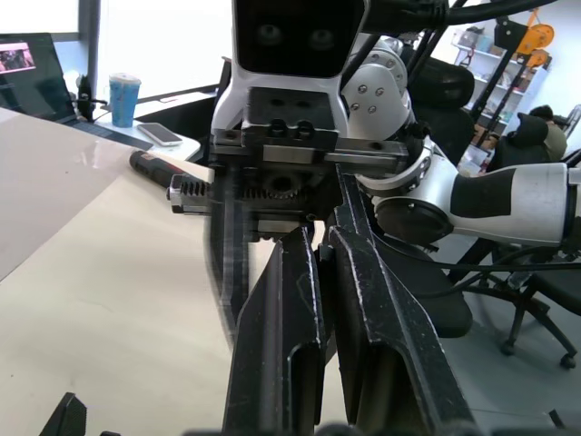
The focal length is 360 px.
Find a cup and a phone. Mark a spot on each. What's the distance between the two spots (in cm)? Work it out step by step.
Cup: pixel (119, 95), depth ≈ 98.4 cm
Phone: pixel (162, 134), depth ≈ 101.7 cm
Difference across the image ≈ 14.8 cm
Depth difference = 101.7 − 98.4 = 3.3 cm
Straight-line distance = √(difference across the image² + depth difference²) = √(14.8² + 3.3²) = 15.2 cm
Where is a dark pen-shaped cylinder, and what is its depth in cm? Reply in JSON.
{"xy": [154, 165], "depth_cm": 56.5}
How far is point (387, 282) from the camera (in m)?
0.068
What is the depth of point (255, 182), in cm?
14.2
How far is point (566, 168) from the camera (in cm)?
27.5
